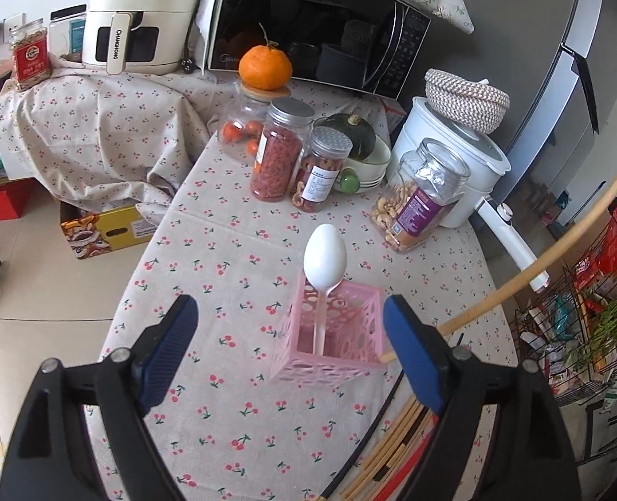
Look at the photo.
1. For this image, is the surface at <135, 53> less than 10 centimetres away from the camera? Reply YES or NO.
NO.
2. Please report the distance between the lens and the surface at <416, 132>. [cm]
41.8 centimetres.
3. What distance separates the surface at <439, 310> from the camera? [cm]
37.4 centimetres.
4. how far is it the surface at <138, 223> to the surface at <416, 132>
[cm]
62.4 centimetres.
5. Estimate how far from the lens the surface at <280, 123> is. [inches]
11.7 inches.
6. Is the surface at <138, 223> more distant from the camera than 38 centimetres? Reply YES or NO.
YES.
